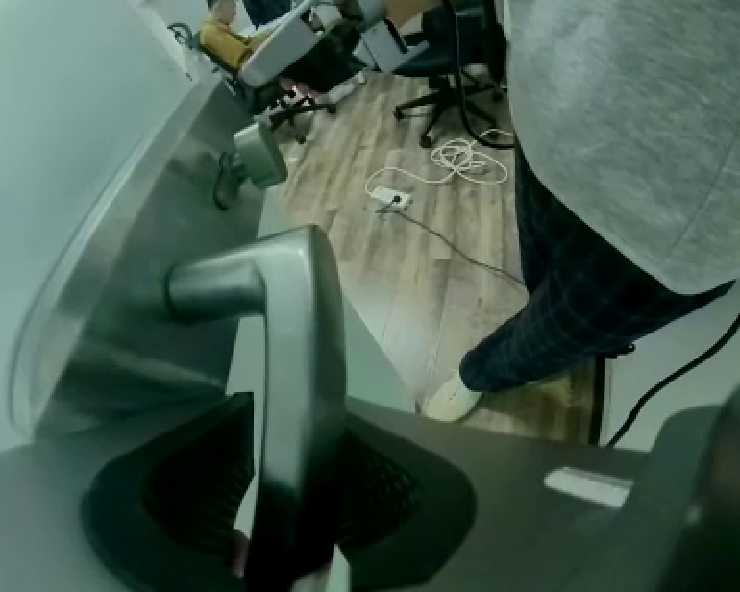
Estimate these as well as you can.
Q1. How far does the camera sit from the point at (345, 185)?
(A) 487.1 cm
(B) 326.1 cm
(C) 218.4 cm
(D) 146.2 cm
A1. D

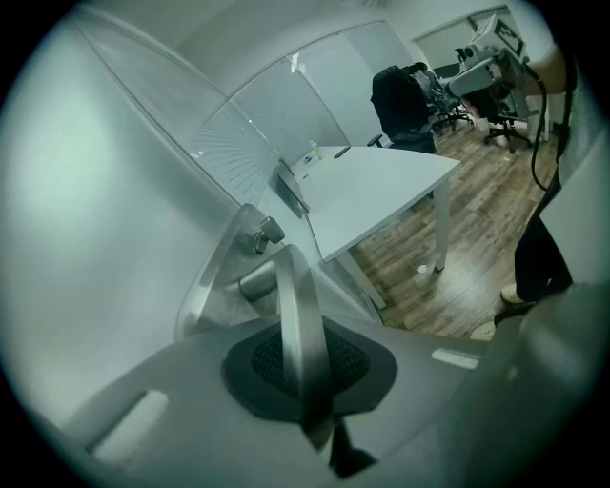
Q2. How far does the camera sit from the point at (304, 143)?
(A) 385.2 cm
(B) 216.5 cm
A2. B

